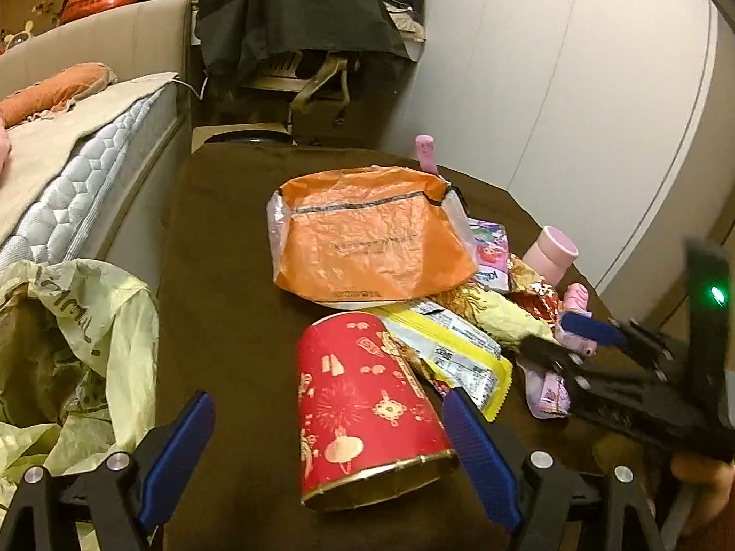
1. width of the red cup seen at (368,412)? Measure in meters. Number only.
0.055
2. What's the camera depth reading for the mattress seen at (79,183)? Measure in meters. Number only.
0.360
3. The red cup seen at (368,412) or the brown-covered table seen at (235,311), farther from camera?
brown-covered table
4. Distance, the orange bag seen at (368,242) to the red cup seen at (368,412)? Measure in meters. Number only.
0.142
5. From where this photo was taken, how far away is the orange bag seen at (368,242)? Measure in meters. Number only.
0.230
